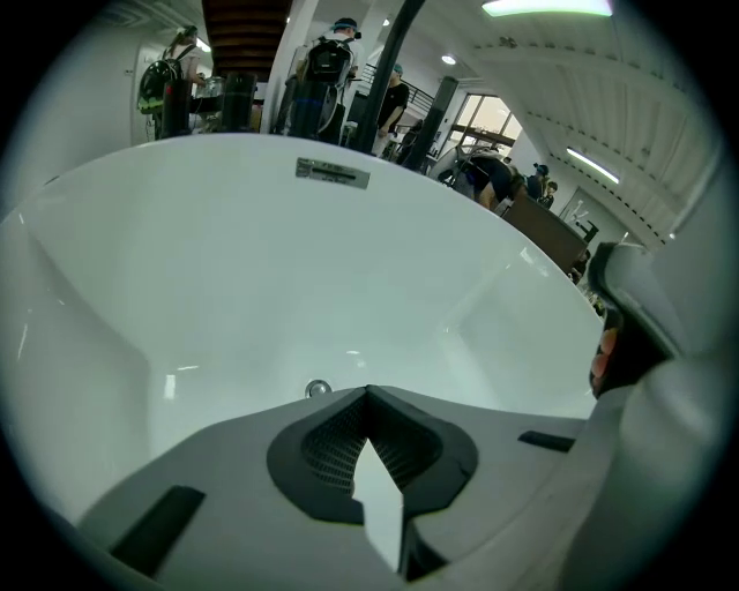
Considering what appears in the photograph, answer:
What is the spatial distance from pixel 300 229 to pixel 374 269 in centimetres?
18.0

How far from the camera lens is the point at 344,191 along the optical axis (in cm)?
24.6

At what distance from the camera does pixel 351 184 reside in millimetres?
242

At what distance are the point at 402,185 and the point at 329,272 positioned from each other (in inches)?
8.46

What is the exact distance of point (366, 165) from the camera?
229mm

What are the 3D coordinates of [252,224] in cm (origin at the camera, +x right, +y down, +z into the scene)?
(-18.1, -11.0, 22.8)

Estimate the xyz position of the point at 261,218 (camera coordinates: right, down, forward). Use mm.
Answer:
(-165, -118, 228)

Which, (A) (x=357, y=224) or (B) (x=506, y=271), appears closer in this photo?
(A) (x=357, y=224)

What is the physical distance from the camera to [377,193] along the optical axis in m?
0.266

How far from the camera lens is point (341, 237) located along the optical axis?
30.1 centimetres

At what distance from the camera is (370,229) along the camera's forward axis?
1.018ft

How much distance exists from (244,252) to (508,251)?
0.771 m

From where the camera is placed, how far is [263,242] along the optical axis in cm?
25.5

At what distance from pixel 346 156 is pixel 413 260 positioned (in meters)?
0.267

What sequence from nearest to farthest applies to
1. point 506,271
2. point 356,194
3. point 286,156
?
point 286,156 → point 356,194 → point 506,271

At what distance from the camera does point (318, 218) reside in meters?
0.262

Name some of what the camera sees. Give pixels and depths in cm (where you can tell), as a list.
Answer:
- overflow plate (334, 173): 22.3 cm
- stopper (319, 390)

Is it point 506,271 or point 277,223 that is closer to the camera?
point 277,223
